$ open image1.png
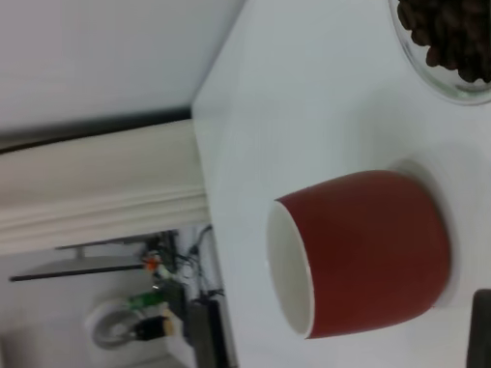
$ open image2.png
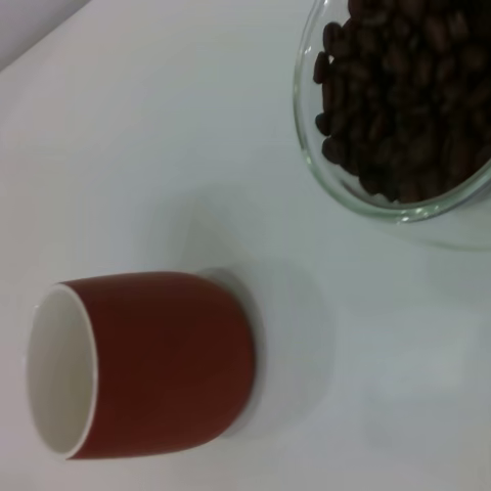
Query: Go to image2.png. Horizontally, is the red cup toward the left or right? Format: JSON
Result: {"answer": "left"}
